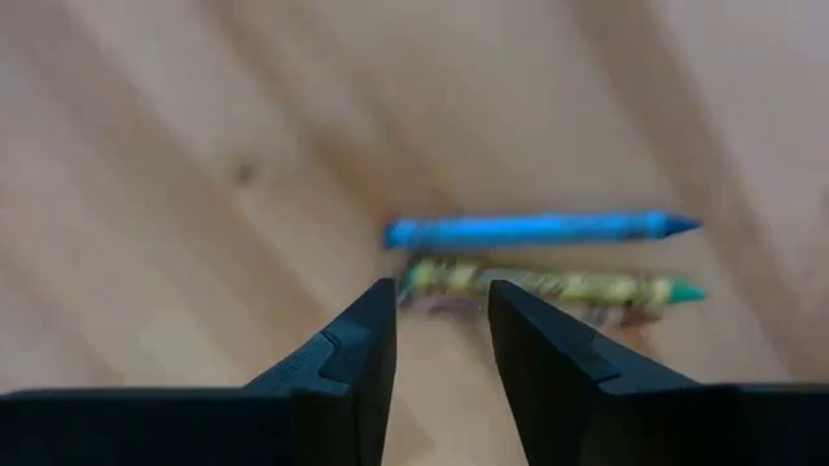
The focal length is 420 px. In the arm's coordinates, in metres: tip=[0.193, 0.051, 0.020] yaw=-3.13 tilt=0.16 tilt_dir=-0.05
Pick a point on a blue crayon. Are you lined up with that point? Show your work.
Blue crayon: at (538, 229)
Spot straight below the gripper: (458, 261)
Error right in the image: about 0.023 m
Error up in the image: about 0.012 m
Image right, in the arm's axes = (cos(yaw), sin(yaw)) = (cos(-3.13), sin(-3.13)) = (-1.000, -0.012)
Image up, in the arm's axes = (-sin(yaw), cos(yaw)) = (0.012, -1.000)
Move = error right * image right + error up * image up = 0.023 * (-1.000, -0.012) + 0.012 * (0.012, -1.000) = (-0.023, -0.012) m
Target = tip + move = (0.193, 0.051) + (-0.023, -0.012) = (0.170, 0.039) m
Distance to move = sqrt((-0.023)^2 + (-0.012)^2) = 0.026 m
Lined up (within 0.02 m)? 0.026 >= 0.02, so no
